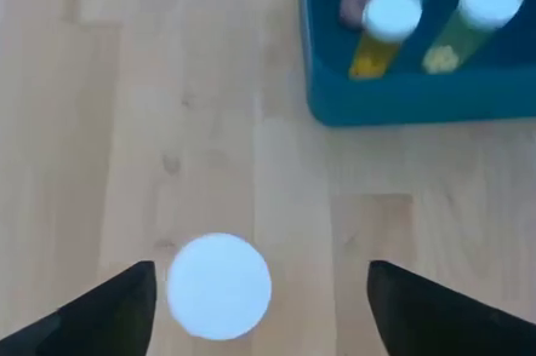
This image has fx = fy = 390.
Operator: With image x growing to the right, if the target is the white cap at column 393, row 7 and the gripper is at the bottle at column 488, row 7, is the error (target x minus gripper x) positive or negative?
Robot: negative
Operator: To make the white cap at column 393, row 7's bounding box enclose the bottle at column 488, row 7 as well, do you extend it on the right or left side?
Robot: right
